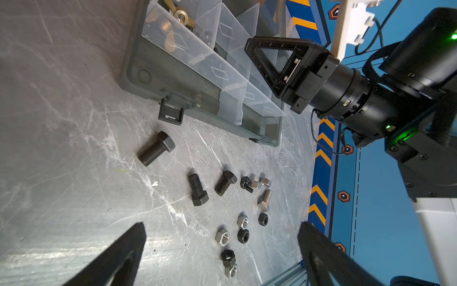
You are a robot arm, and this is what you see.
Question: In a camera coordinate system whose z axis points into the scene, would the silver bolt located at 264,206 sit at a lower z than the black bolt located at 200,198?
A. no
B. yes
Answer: A.

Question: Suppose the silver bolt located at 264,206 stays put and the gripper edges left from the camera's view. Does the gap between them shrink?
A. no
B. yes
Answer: A.

